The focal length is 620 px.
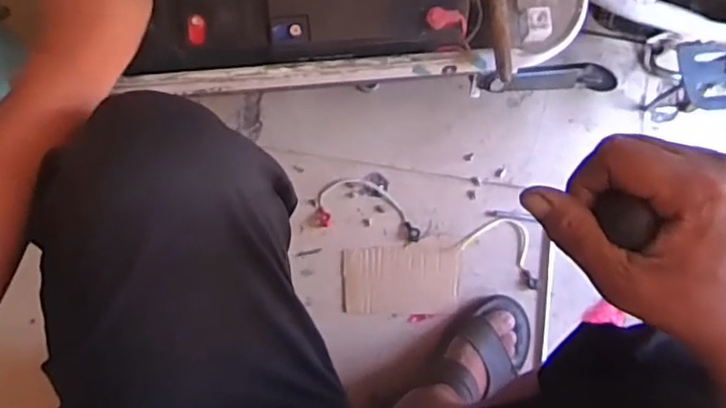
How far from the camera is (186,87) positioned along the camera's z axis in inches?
23.10

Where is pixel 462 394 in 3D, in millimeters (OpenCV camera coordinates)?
(126, 241, 789)

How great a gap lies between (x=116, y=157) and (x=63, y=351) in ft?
0.537

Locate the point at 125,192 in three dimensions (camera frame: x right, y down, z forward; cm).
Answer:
(-14.5, -0.7, 38.1)

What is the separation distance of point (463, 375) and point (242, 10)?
20.73 inches

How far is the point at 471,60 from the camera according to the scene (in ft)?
1.973

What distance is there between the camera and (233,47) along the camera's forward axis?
57.4cm

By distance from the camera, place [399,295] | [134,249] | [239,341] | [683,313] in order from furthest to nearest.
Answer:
[399,295]
[239,341]
[134,249]
[683,313]

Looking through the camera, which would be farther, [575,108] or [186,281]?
[575,108]

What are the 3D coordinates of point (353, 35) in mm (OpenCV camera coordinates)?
(-8, -156, 576)

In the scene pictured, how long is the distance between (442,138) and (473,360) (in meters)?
0.321

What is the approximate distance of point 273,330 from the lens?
1.476 ft

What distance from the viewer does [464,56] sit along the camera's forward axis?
600 millimetres

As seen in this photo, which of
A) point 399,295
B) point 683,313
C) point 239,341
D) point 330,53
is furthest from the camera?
point 399,295

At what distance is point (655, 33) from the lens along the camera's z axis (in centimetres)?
73.4

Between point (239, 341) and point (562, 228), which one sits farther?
point (239, 341)

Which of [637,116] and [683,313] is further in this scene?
[637,116]

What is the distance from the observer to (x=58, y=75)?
0.471 meters

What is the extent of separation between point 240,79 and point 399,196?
0.381 meters

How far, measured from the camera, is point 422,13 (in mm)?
572

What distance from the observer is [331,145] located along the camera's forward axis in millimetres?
886

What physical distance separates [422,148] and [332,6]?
0.381 metres

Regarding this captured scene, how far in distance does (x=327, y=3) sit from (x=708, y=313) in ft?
1.333
